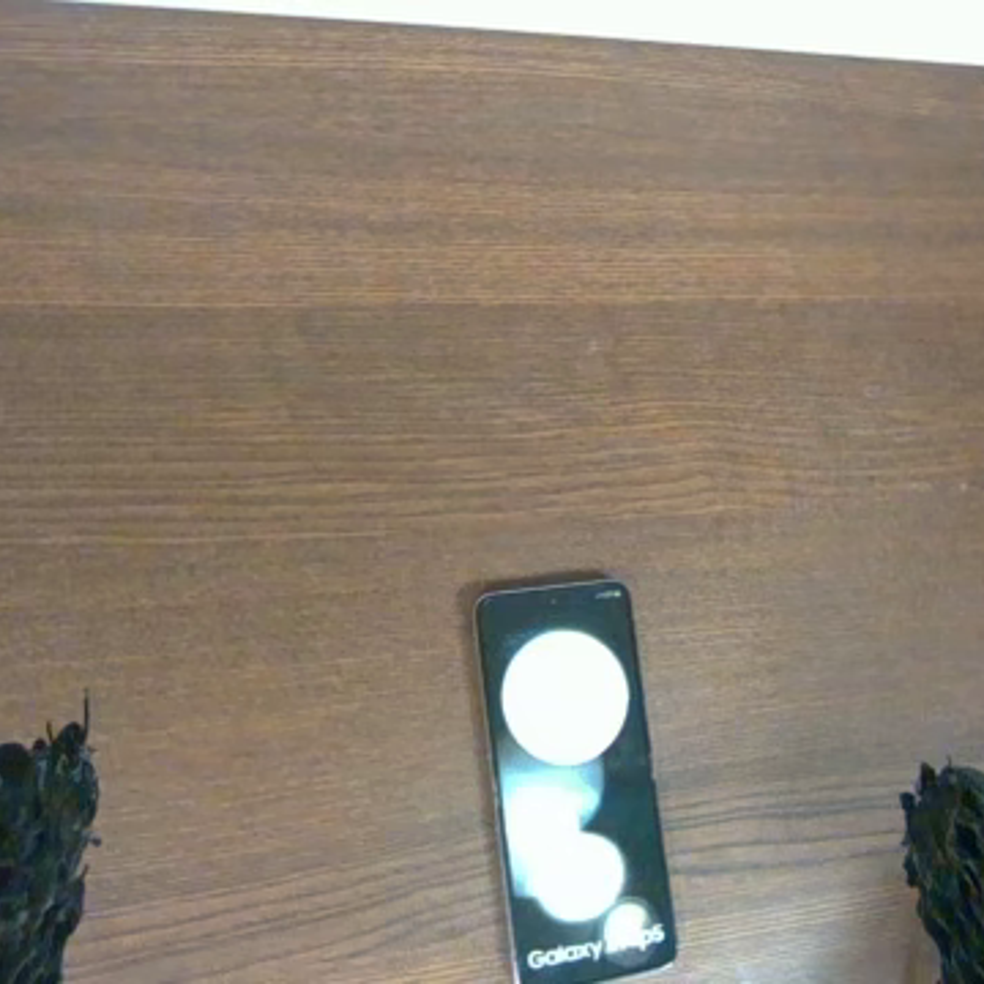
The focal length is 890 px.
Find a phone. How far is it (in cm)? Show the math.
Pixel: (567, 728)
Edge pixels: (497, 791), (652, 774)
Apparent size = sqrt((652 - 497)^2 + (791 - 774)^2) = 156 px
Physical size ≈ 6.8 cm
Distance from the camera = focal length * physical size / apparent size = 890 * 6.8 / 156 = 38.8 cm
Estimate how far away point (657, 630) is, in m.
0.407
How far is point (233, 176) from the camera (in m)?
0.403
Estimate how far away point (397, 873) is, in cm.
36.1
